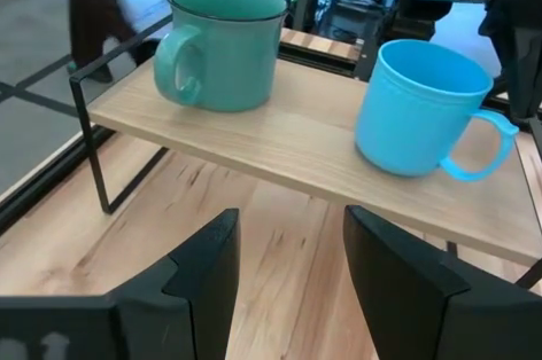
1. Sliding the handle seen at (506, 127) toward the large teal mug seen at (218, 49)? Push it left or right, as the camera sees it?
left
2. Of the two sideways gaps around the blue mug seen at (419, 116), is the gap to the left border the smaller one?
no
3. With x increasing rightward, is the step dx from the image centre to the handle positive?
yes
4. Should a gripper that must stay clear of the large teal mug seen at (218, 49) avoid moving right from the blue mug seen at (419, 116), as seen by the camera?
no
